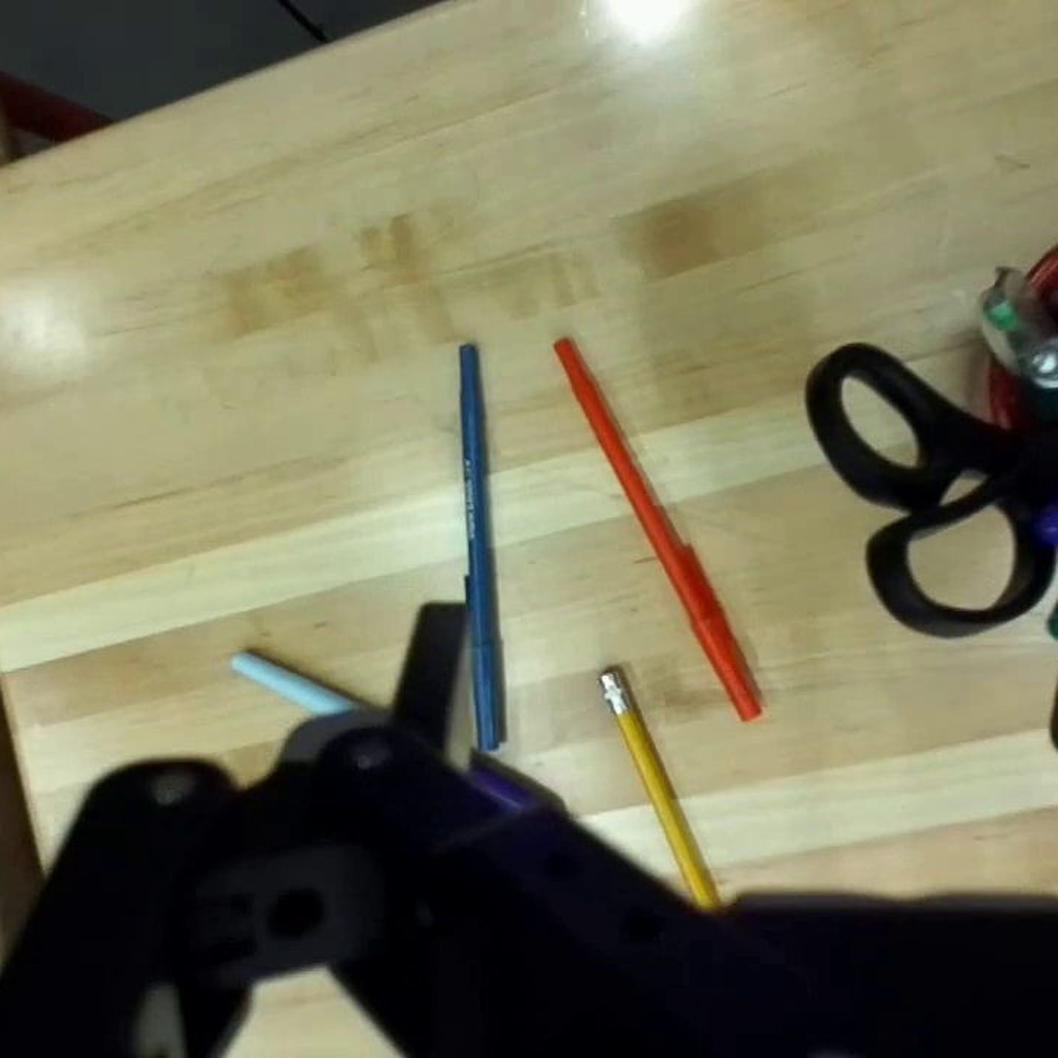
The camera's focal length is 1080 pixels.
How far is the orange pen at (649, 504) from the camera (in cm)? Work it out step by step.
True size ~ 15.4 cm
Endpoints: (565, 338), (757, 716)
Size in the image = sqrt((757 - 565)**2 + (716 - 338)**2) = 424 px
Depth = focal length * true size / size in the image = 1080 * 15.4 / 424 = 39.2 cm
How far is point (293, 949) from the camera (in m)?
0.112
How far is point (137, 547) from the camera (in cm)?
44.0
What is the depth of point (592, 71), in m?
0.392
